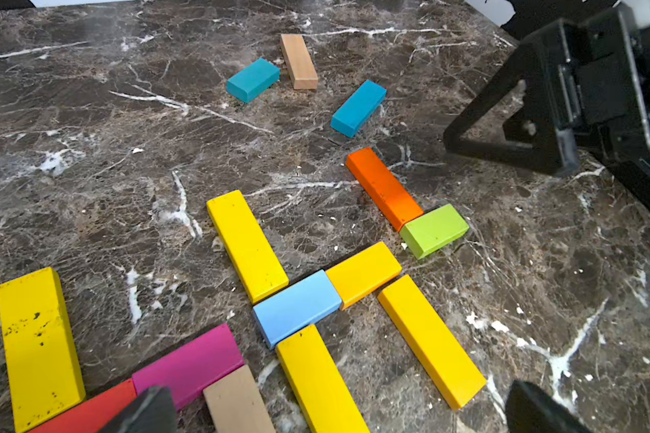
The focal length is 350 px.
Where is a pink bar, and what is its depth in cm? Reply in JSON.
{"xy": [208, 358], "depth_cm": 22.0}
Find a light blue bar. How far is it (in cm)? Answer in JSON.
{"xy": [300, 304], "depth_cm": 25.2}
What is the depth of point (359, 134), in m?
0.395
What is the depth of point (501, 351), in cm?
27.8
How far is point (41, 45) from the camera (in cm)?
37.3
